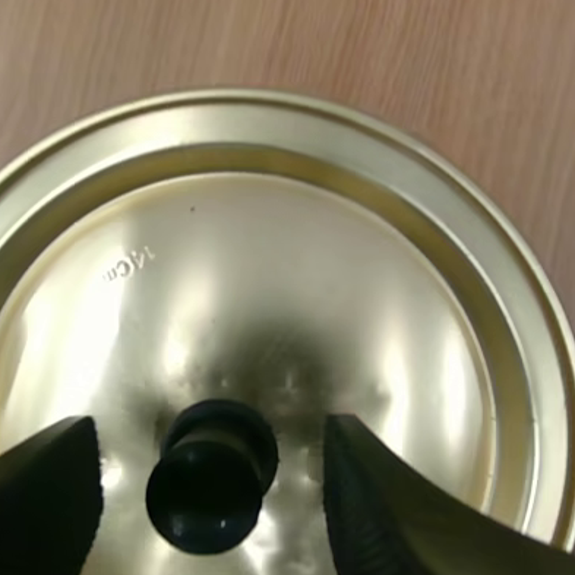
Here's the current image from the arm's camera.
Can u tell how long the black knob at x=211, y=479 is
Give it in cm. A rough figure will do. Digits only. 3
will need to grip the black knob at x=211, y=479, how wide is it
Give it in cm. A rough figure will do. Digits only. 2
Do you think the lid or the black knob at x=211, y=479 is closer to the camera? black knob
